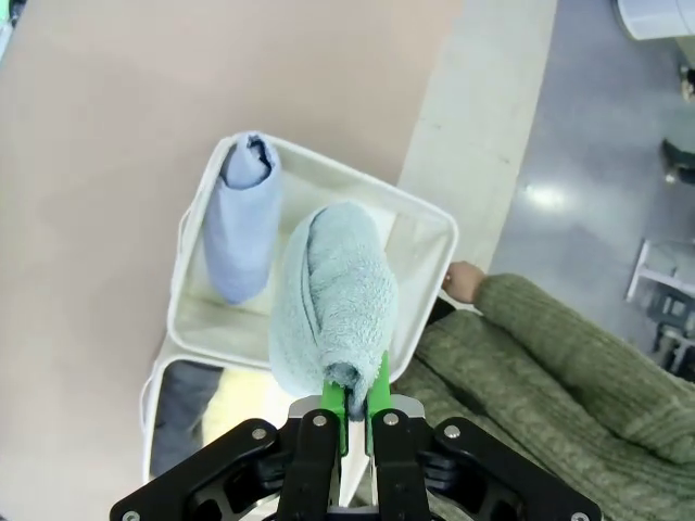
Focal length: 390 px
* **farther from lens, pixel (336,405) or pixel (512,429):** pixel (512,429)
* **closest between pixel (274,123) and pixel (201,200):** pixel (201,200)
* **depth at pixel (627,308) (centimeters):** 243.6
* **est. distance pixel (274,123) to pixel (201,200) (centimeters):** 18.7
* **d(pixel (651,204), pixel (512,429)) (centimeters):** 282.8
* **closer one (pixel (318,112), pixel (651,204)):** pixel (318,112)
